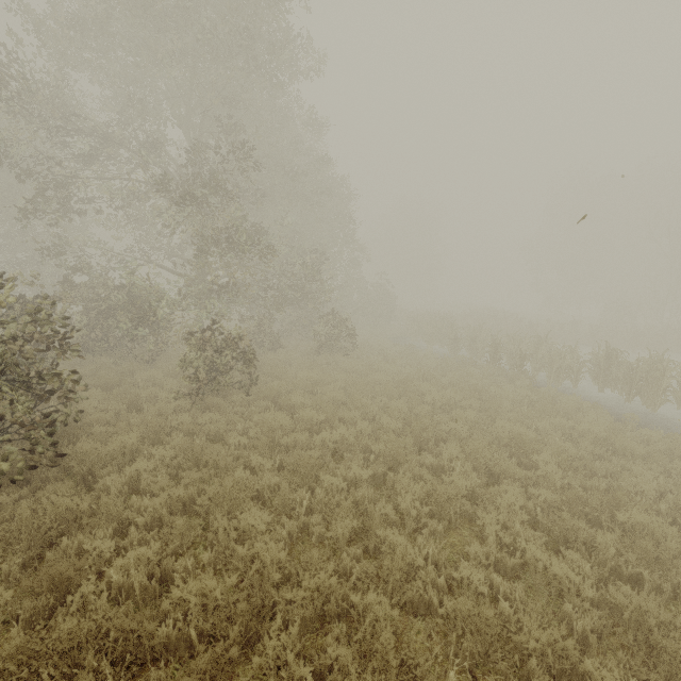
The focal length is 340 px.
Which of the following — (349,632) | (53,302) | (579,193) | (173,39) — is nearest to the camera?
(349,632)

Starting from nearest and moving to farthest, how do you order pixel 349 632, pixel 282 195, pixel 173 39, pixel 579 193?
1. pixel 349 632
2. pixel 173 39
3. pixel 282 195
4. pixel 579 193

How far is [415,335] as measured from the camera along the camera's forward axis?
2375 cm

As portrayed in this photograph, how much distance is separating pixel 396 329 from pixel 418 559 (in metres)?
23.6

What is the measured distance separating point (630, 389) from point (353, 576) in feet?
42.5

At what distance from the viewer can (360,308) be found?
28031 millimetres

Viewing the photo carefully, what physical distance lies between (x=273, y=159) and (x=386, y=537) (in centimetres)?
1901

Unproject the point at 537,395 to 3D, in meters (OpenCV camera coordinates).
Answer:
(6.47, 1.80, 11.16)

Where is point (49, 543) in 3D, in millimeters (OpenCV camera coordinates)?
(-4153, 2893, 4859)

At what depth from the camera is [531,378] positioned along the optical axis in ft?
44.1

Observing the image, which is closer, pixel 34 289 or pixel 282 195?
pixel 282 195

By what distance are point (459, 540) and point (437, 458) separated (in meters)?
1.90

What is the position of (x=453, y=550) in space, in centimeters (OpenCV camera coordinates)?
(166, 308, 500)

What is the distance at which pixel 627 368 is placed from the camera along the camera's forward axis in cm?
1219

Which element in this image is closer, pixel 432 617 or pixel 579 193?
pixel 432 617

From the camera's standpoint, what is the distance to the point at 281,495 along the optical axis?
18.3 ft

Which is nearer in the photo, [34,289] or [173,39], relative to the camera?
[173,39]

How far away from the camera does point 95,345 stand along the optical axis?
13.8 m

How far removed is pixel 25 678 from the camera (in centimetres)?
305

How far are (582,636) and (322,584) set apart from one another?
2882 millimetres

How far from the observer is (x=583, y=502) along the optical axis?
5570 millimetres

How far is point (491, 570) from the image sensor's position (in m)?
4.31

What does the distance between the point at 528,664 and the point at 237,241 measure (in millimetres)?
12110
